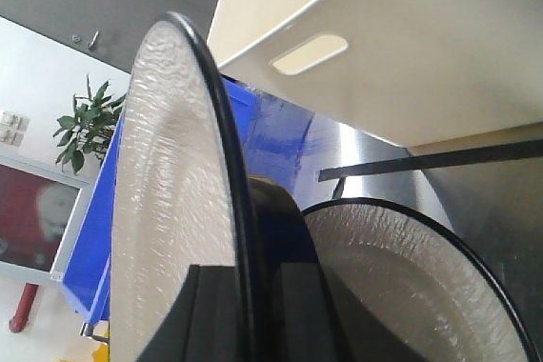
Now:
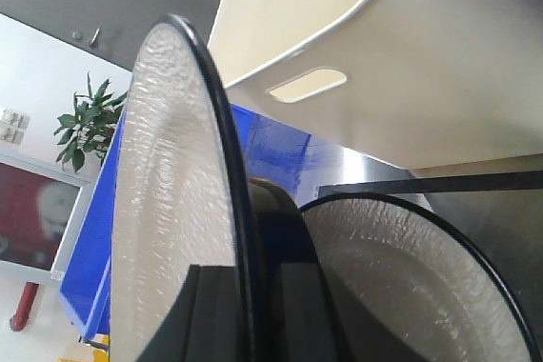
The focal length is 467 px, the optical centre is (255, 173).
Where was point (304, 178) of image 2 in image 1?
[304, 163]
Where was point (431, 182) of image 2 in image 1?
[429, 159]
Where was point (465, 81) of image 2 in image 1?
[461, 44]
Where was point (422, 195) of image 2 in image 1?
[420, 172]
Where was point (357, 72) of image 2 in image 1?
[358, 38]
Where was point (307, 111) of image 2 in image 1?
[309, 85]
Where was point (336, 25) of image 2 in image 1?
out of view
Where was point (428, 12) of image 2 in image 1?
out of view
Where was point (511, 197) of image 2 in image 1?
[507, 167]
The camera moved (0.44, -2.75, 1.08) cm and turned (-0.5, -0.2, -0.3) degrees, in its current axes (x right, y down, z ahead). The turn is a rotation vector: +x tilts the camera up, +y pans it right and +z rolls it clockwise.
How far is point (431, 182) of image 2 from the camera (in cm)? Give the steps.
Match in image 1: (429, 159)
Lens distortion: small
Corrected for the turn = (429, 159) rotated by (0.5, 0.2, 0.3) degrees = (431, 156)
Disparity in y = 156 - 182 = -26 px
Pixels from centre = 156 - 173 = -17 px
Depth = (focal length * move down - pixels from centre * move ahead) / disparity = (467 * (-2.75) - (-17) * 1.08) / (-26) = (-1284.25 - (-18.36)) / (-26) = -1265.89 / (-26) = 48.7 cm
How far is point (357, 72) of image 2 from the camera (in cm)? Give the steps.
Match in image 1: (358, 38)
Lens distortion: small
Corrected for the turn = (358, 38) rotated by (0.5, 0.2, 0.3) degrees = (361, 34)
Disparity in y = 34 - 72 = -38 px
Pixels from centre = 34 - 173 = -139 px
Depth = (focal length * move down - pixels from centre * move ahead) / disparity = (467 * (-2.75) - (-139) * 1.08) / (-38) = (-1284.25 - (-150.12)) / (-38) = -1134.13 / (-38) = 29.8 cm
